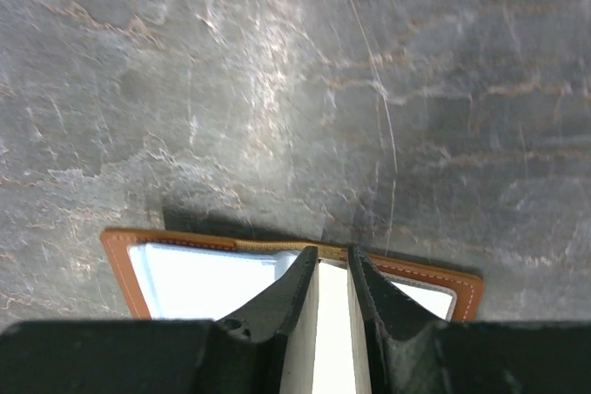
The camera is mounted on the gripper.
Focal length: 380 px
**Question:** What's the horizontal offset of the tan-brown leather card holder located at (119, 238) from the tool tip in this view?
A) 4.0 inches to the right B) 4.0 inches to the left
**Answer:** B)

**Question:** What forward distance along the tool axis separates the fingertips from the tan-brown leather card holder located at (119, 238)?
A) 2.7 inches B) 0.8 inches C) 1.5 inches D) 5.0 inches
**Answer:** B)

